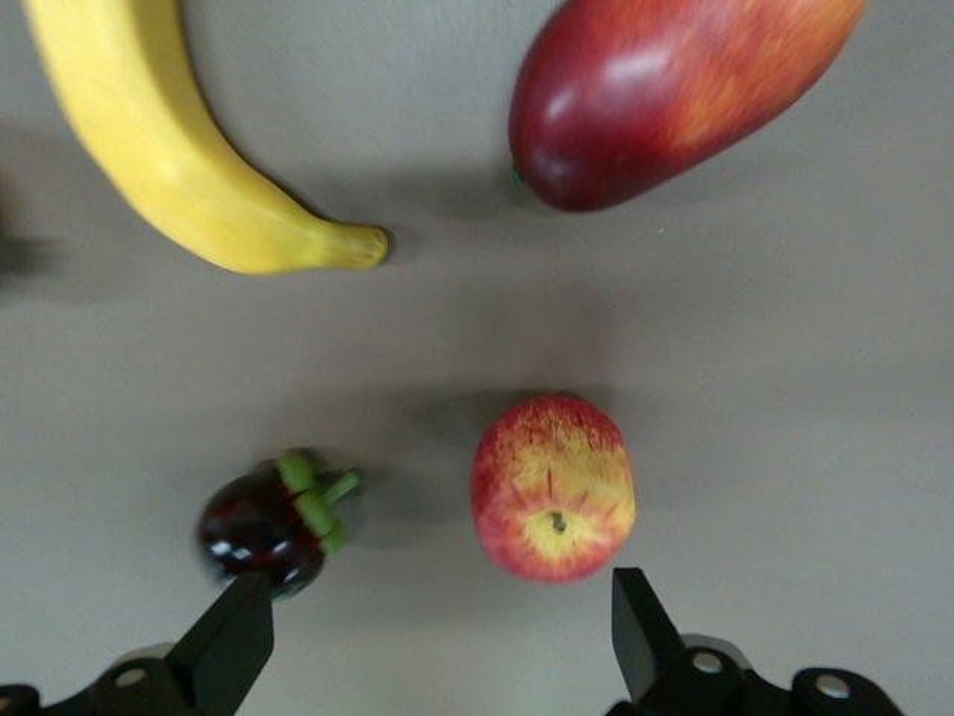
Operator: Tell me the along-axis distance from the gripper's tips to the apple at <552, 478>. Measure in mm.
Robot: 54
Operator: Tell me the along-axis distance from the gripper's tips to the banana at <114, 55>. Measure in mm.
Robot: 27
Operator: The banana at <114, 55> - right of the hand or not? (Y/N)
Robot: N
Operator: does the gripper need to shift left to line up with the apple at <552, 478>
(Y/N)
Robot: N
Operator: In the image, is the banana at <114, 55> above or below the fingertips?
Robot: above
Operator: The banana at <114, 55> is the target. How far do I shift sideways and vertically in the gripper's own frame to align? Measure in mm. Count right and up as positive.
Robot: [-104, 156]
